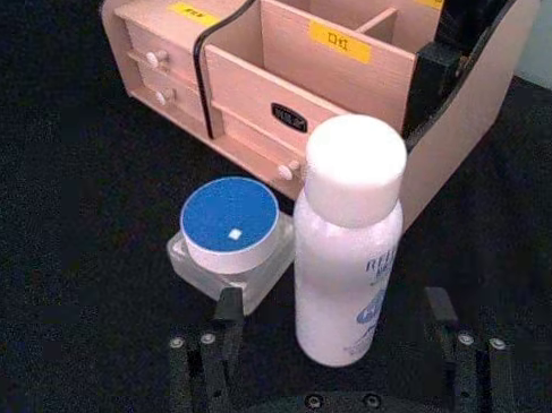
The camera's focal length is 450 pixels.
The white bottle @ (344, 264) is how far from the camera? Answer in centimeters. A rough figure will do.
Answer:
17cm.
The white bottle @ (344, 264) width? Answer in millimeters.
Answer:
40mm.
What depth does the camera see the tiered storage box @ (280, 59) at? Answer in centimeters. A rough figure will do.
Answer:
35cm.
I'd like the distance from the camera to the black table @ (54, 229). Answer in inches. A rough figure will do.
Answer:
12in.
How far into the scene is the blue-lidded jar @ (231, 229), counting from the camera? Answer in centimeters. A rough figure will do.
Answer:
24cm.
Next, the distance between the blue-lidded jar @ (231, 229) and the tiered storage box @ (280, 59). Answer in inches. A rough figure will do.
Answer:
6in.
